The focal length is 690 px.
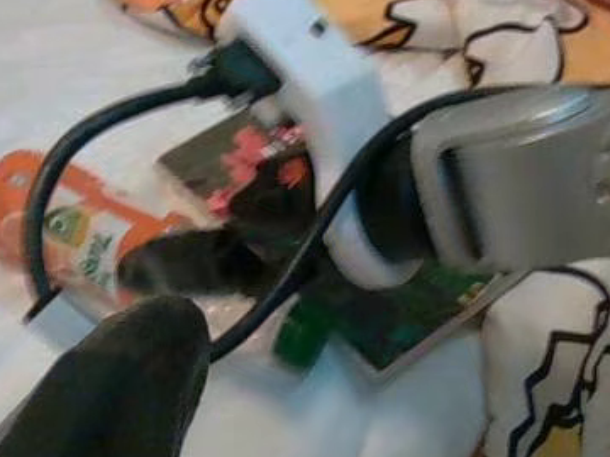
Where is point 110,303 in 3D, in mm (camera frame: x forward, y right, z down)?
(350, -95, 38)

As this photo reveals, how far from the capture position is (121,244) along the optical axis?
0.339 metres

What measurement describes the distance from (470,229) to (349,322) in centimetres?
13.0

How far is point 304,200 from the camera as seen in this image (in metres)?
0.250

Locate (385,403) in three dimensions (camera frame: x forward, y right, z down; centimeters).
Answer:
(33.3, 4.0, 8.6)

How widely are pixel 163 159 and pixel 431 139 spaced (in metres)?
0.249

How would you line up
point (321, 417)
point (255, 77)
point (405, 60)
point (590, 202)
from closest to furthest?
point (590, 202) < point (255, 77) < point (321, 417) < point (405, 60)

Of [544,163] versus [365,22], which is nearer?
[544,163]

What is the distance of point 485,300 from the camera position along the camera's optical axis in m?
0.363

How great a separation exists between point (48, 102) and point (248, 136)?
15.0 cm

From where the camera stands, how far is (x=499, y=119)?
20.9 centimetres

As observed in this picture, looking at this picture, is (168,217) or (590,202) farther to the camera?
(168,217)

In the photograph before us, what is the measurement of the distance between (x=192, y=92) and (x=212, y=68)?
0.41 inches

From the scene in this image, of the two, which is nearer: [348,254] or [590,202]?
[590,202]

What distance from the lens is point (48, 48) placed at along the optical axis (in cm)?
55.3

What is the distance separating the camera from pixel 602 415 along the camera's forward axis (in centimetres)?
39.2

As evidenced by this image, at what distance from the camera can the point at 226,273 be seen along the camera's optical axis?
0.913 ft

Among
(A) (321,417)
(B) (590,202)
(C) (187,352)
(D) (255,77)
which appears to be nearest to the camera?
(C) (187,352)

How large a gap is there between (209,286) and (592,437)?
0.253 metres

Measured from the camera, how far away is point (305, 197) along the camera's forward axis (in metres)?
0.249

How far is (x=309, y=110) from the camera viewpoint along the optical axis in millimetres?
234

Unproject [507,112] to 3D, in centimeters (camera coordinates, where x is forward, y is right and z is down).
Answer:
(20.9, 6.2, -3.5)

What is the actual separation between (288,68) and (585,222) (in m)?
0.107
